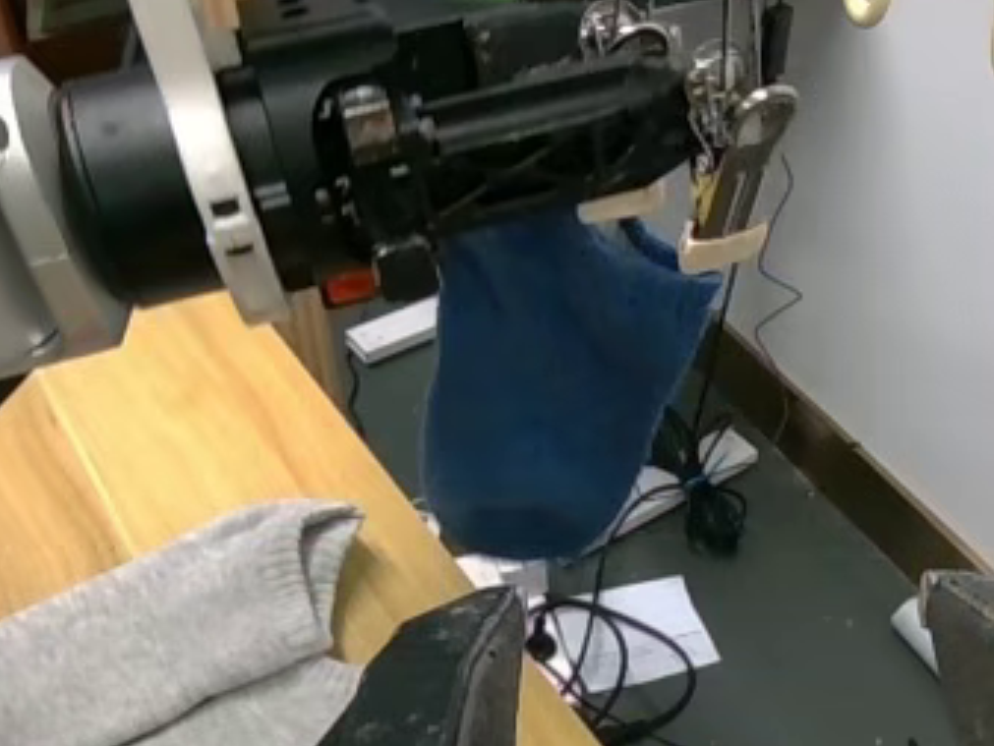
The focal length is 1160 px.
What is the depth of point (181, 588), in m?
0.402
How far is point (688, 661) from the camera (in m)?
1.218
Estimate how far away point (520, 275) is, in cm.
30.1
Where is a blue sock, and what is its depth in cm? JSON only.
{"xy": [573, 322], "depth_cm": 31.1}
